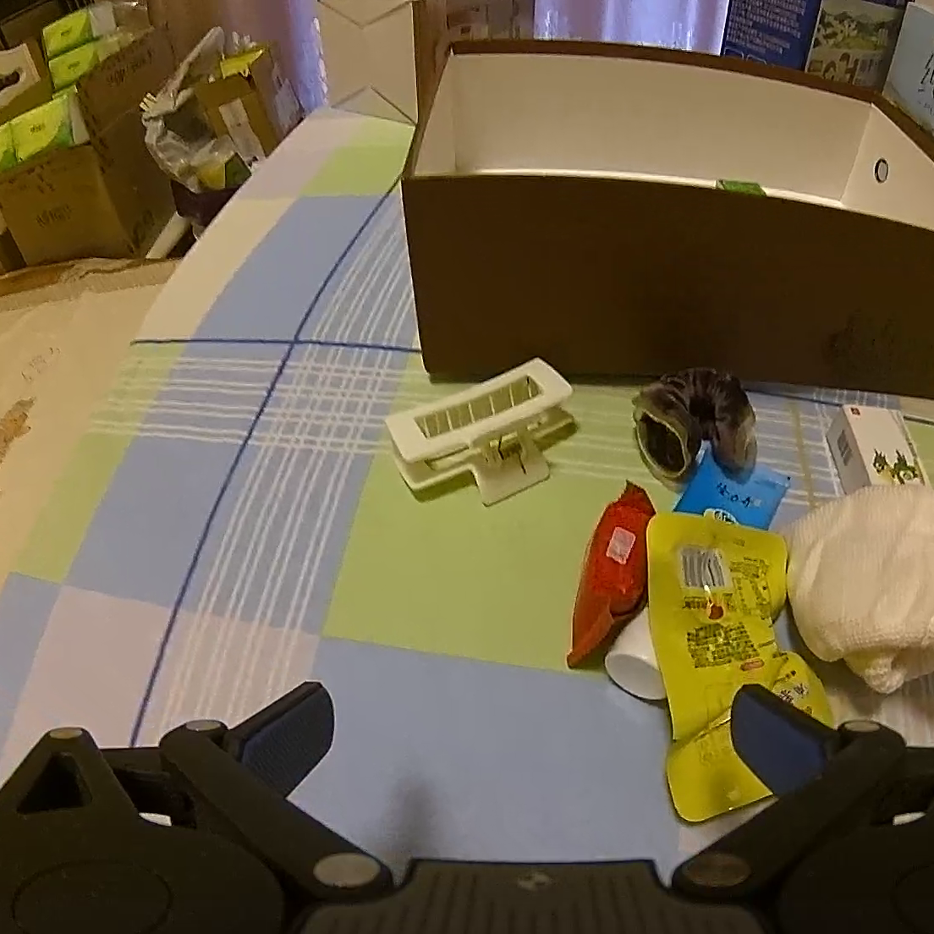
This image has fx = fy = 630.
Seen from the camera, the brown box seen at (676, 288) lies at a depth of 27.6 cm.
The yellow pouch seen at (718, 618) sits 22.6 cm from the camera.
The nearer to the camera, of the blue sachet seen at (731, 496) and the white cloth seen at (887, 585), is the white cloth.
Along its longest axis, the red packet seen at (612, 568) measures 7.1 cm.
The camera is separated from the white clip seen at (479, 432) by 26.8 cm.
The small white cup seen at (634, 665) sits 22.5 cm from the camera.
